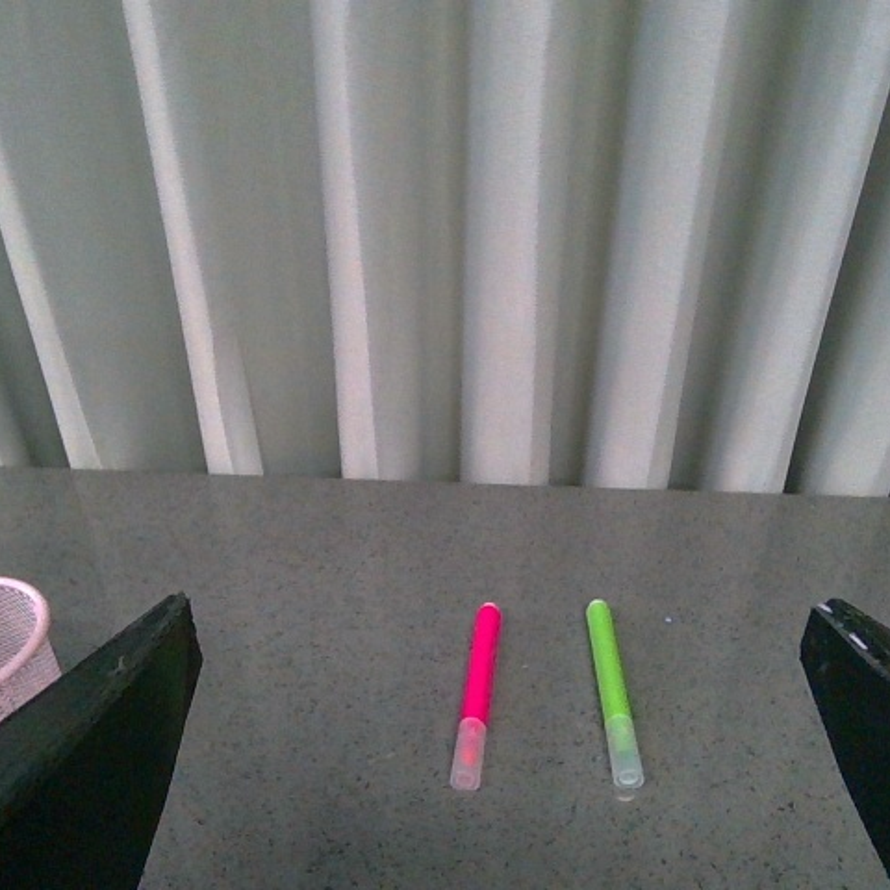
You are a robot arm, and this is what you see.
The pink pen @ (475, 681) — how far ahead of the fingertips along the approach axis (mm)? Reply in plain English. Around 232 mm forward.
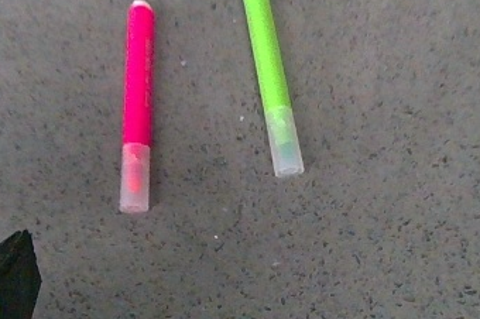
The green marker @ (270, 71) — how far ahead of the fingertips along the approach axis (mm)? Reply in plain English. Around 211 mm forward.
